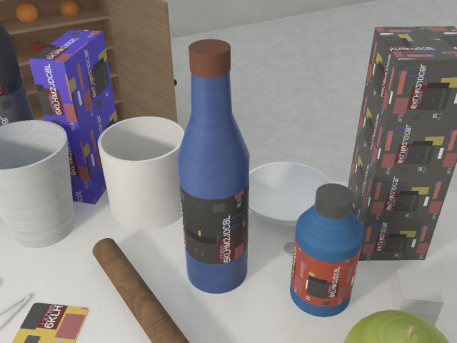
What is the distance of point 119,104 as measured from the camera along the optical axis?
238.5cm

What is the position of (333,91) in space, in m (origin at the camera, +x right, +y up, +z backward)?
(0.577, 0.443, -2.665)

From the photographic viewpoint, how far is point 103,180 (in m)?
0.577

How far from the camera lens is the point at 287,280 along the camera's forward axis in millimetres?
469

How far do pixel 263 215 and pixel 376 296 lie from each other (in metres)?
0.134

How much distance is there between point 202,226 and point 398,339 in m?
0.173

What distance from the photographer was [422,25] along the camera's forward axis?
11.446 feet

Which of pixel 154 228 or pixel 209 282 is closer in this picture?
pixel 209 282

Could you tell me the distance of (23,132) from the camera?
50.7cm

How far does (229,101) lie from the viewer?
363 mm

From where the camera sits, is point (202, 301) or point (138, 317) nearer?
point (138, 317)

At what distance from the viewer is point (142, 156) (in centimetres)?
57.6

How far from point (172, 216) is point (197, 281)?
9.9 cm

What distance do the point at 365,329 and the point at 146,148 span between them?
32.9cm

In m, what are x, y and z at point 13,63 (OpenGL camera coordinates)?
(-0.218, 0.109, -0.490)

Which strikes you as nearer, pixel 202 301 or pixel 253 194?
pixel 202 301

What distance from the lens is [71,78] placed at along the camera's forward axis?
477mm

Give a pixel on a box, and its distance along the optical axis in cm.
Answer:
(78,103), 49.6 cm
